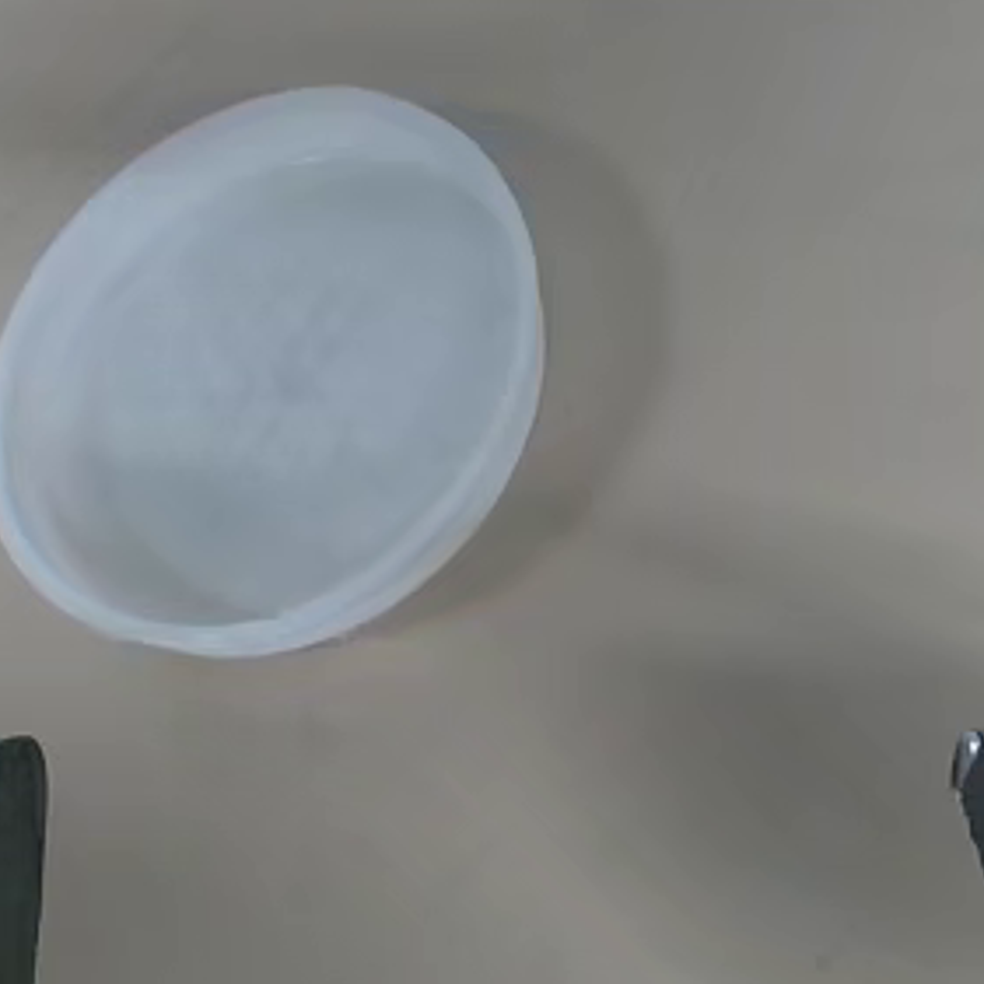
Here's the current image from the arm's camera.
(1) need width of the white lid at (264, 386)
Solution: 6.4cm
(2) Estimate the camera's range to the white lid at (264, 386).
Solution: 14.7cm
